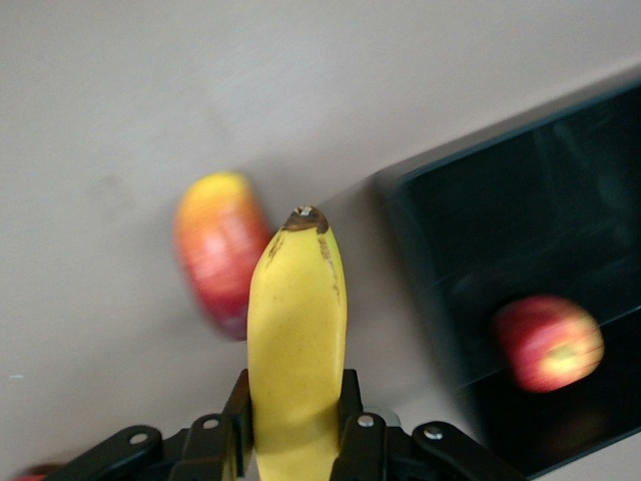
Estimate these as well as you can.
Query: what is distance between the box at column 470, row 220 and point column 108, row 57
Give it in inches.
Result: 11.8 inches
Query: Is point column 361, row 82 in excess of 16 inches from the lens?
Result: no
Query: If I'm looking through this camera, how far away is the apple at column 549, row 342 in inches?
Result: 11.8 inches
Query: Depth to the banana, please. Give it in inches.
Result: 5.4 inches
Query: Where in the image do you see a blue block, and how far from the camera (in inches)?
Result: not found
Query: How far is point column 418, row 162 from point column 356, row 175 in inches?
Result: 2.0 inches
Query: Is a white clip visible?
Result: no
